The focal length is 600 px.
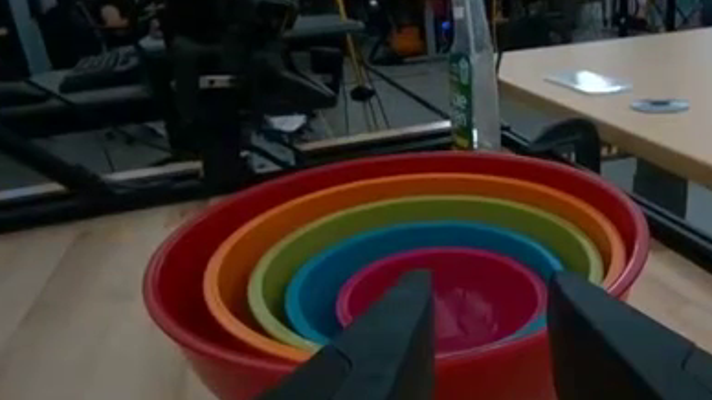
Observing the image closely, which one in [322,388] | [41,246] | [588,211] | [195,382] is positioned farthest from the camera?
[41,246]

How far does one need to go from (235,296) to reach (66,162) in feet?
1.530

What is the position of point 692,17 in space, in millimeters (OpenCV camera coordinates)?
(1836, -999, 3021)

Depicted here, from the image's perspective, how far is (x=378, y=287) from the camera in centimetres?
36.8

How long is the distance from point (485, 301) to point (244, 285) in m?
0.141

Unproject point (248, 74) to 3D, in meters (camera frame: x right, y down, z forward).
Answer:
(-0.098, -0.117, 0.570)

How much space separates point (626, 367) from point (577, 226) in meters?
0.284

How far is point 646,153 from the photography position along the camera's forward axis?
2.028 feet

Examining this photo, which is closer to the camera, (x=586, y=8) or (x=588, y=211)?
(x=588, y=211)

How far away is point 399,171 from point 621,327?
0.365 meters

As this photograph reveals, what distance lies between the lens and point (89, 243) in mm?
647

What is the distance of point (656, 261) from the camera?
45.2 centimetres

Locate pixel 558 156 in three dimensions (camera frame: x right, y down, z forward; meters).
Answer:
(0.234, -0.050, 0.661)

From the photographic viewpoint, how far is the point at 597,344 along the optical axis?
0.252ft

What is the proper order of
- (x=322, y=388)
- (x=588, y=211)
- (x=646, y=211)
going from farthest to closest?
(x=646, y=211)
(x=588, y=211)
(x=322, y=388)

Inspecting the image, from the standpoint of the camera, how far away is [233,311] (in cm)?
32.7

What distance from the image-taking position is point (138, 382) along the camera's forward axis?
407 millimetres

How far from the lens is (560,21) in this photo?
3.305 meters

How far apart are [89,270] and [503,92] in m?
0.666

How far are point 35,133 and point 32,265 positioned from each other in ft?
0.997

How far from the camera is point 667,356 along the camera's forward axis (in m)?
0.068

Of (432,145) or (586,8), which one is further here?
(586,8)

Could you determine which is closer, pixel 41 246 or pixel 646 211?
pixel 646 211
